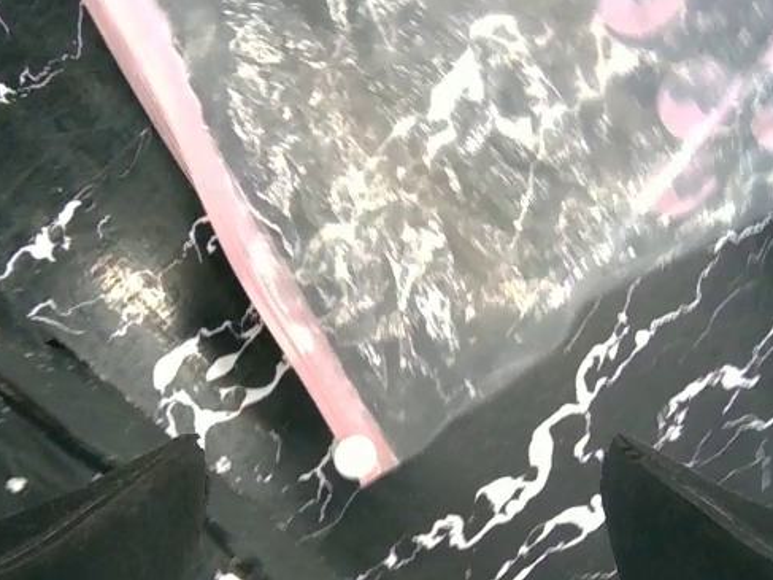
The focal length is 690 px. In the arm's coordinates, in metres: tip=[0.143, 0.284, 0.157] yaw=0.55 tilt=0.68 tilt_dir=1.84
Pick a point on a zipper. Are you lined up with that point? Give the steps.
Zipper: at (229, 210)
Going straight down, the gripper lands at: (325, 330)
Offset right in the image ≈ -0.035 m
Offset up in the image ≈ 0.050 m
Image right, in the arm's axes = (cos(yaw), sin(yaw)) = (cos(0.55), sin(0.55)) = (0.853, 0.523)
Image up, in the arm's axes = (-sin(yaw), cos(yaw)) = (-0.523, 0.853)
Move = offset right * image right + offset up * image up = -0.035 * (0.853, 0.523) + 0.050 * (-0.523, 0.853) = (-0.056, 0.024) m
Goal = tip + move = (0.143, 0.284) + (-0.056, 0.024) = (0.087, 0.308) m
Distance to move = sqrt((-0.056)^2 + 0.024^2) = 0.061 m
Lined up (within 0.02 m)? 0.061 >= 0.02, so no
